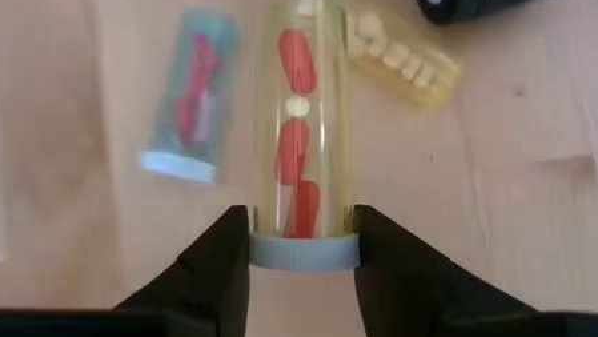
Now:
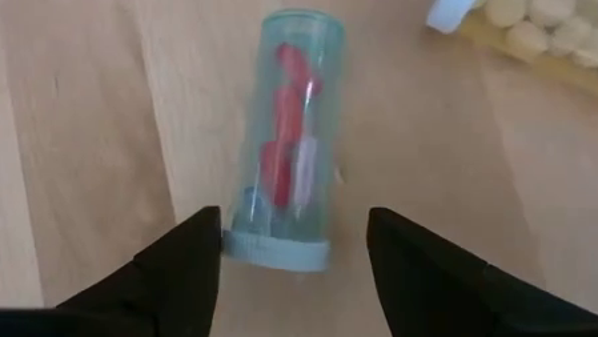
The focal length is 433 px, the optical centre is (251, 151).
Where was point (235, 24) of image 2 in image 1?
[166, 20]
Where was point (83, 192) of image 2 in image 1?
[43, 131]
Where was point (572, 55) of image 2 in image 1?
[381, 59]
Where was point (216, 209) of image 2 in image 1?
on the gripper
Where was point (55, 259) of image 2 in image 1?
[16, 179]
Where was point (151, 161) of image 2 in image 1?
[96, 112]
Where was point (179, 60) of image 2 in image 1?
[124, 41]
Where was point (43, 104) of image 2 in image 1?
[17, 65]
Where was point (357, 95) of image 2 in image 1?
[246, 76]
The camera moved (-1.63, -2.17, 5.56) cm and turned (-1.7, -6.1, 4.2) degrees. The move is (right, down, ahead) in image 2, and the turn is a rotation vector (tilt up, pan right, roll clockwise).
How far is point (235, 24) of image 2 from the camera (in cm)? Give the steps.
In image 1: (166, 20)
Lens distortion: small
With the camera's turn undone = (166, 20) rotated by (1.7, 6.1, -4.2) degrees = (203, 13)
Shift in x = 203 - 235 = -32 px
Pixels from centre = 203 - 251 = -48 px
Depth = (focal length · move right - pixels from centre · move ahead) / shift = (433 · (-1.63) - (-48) · 5.56) / (-32) = (-705.79 - (-266.88)) / (-32) = -438.91 / (-32) = 13.7 cm
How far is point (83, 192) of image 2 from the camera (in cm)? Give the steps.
In image 1: (43, 131)
Lens distortion: small
With the camera's turn undone = (43, 131) rotated by (1.7, 6.1, -4.2) degrees = (96, 132)
Shift in y = 132 - 192 = -60 px
Pixels from centre = 132 - 151 = -19 px
Depth = (focal length · move down - pixels from centre · move ahead) / shift = (433 · (-2.17) - (-19) · 5.56) / (-60) = (-939.61 - (-105.64)) / (-60) = -833.97 / (-60) = 13.9 cm
